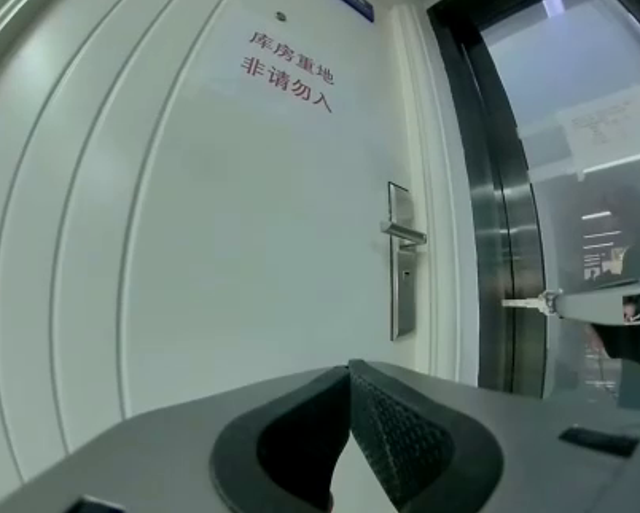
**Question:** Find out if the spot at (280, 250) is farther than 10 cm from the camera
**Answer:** Yes

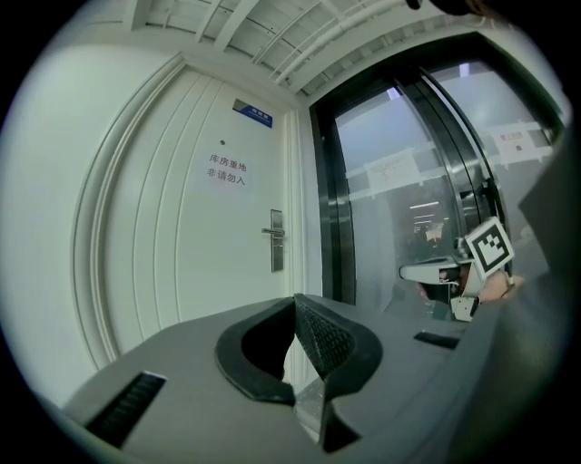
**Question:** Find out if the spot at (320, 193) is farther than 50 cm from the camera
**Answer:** Yes

